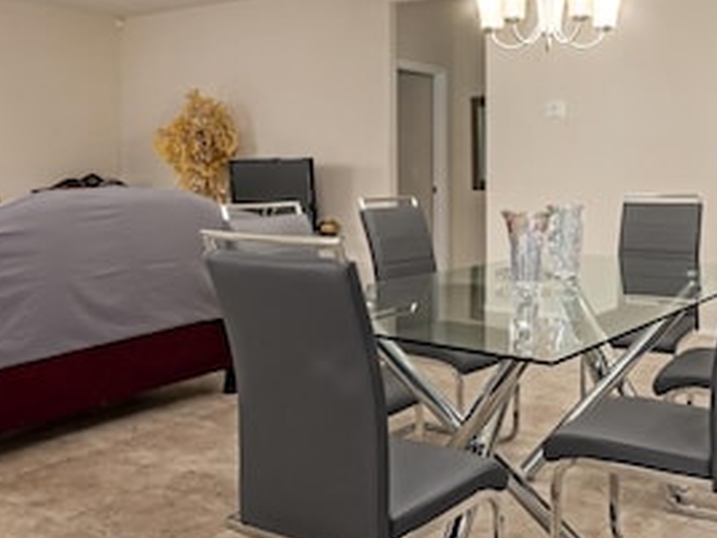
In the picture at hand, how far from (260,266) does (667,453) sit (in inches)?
40.7

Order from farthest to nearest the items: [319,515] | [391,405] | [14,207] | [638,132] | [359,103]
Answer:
[359,103]
[638,132]
[14,207]
[391,405]
[319,515]

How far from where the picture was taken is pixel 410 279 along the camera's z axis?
10.8ft

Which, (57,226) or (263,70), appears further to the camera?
(263,70)

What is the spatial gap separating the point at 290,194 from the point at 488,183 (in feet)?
5.96

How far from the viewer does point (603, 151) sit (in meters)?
5.49

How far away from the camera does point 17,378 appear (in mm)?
3453

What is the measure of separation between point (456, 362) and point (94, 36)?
6.83 metres

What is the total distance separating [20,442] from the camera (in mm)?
3766

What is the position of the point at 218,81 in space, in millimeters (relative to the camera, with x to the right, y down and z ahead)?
(-1260, -1735, 7818)

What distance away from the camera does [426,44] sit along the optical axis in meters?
7.34

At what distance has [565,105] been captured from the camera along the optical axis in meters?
5.62

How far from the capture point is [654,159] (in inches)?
208

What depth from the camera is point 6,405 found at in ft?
11.3

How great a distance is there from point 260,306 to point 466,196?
636 cm

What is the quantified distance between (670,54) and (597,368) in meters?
3.13

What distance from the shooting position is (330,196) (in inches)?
283

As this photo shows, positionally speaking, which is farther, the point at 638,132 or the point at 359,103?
the point at 359,103

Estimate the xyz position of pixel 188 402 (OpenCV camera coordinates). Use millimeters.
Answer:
(-773, 607, 4242)

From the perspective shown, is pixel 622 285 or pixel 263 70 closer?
pixel 622 285

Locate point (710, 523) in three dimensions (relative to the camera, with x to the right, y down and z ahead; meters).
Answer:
(1.11, 0.79, 2.65)

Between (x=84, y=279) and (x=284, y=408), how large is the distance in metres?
2.08

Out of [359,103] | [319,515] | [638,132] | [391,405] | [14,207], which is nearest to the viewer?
[319,515]
